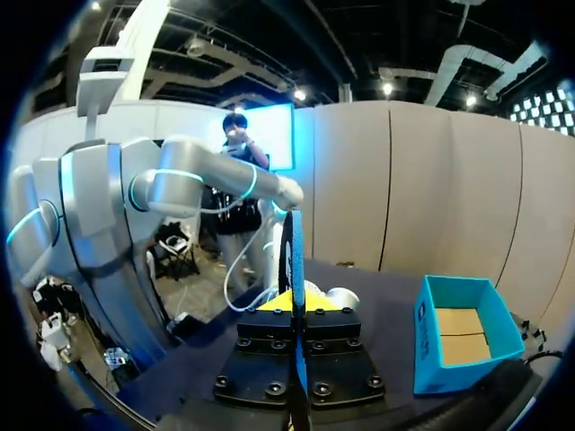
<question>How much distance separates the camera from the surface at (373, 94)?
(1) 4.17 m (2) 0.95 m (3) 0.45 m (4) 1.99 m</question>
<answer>1</answer>
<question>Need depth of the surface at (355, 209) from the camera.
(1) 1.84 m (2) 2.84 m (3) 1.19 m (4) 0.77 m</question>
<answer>1</answer>
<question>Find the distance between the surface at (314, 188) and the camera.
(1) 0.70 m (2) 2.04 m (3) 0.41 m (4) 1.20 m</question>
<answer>2</answer>
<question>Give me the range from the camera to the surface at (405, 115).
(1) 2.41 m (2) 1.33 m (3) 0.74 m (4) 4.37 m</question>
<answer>2</answer>
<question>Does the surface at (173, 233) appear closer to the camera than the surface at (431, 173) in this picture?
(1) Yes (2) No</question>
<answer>2</answer>
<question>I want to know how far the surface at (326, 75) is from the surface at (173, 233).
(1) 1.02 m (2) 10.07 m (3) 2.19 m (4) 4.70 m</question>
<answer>4</answer>
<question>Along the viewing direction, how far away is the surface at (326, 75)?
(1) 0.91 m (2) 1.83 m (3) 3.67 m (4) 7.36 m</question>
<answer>3</answer>
